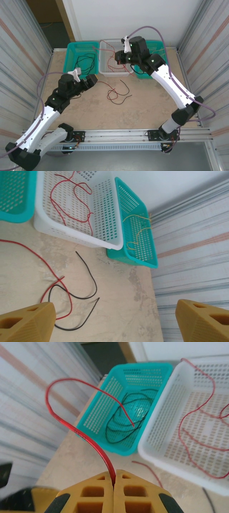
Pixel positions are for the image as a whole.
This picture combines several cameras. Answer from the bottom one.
Question: Does the surface at (86, 461) appear deeper in the image than the surface at (167, 418)?
Answer: Yes.

Question: If I'm looking through this camera, how far away is the surface at (135, 374)?
Answer: About 23.1 inches.

Question: How long would a straight line from the surface at (33, 503) to the surface at (209, 452) be?
Answer: About 17.1 inches.

Question: how far between the surface at (226, 445) and the surface at (150, 369)
Answer: About 13.7 inches.

Question: Tell me the distance from the viewpoint to the surface at (226, 445).
Answer: About 14.6 inches.

Question: Compute the depth of the surface at (150, 369) in camera coordinates.
Answer: About 20.8 inches.

Question: Does the gap between the lens and the surface at (33, 503) exceed 20 inches?
Answer: No.

Question: How far from the surface at (86, 461) is the surface at (167, 418)?
Answer: About 13.8 inches.

